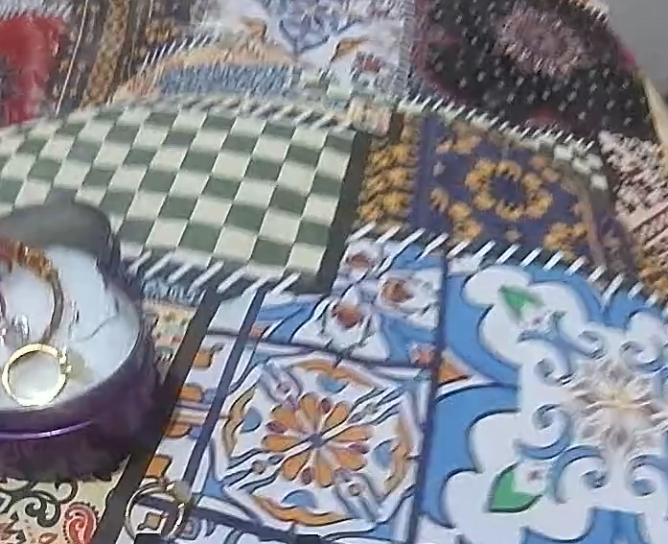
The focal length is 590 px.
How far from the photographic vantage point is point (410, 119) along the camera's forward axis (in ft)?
1.011

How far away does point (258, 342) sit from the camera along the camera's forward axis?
0.202 metres

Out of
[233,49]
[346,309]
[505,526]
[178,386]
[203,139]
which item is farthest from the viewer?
[233,49]

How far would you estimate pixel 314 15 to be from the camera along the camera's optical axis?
0.571 m

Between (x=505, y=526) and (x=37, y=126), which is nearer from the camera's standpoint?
(x=505, y=526)

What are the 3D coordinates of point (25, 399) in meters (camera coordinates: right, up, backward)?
(-0.089, -0.034, -0.151)

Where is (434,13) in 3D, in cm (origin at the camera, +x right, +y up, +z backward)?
(11.7, 28.1, -59.3)

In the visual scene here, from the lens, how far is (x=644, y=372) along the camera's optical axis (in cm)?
19.7

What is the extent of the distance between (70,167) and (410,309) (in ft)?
0.567

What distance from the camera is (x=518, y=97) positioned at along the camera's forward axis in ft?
1.728

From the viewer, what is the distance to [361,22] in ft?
1.913

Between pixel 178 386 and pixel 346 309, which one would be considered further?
pixel 346 309

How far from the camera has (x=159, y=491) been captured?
0.518 ft

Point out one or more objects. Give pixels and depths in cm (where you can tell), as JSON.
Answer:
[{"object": "chain", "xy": [162, 506]}, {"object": "bedspread", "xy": [572, 370], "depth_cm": 19.7}, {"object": "purple heart-shaped tin", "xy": [45, 436], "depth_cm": 14.3}, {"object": "gold ring", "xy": [34, 370]}]

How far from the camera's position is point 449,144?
0.297 m

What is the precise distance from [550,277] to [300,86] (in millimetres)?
246

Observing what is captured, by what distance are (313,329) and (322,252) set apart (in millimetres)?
43

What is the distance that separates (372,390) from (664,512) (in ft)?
0.354
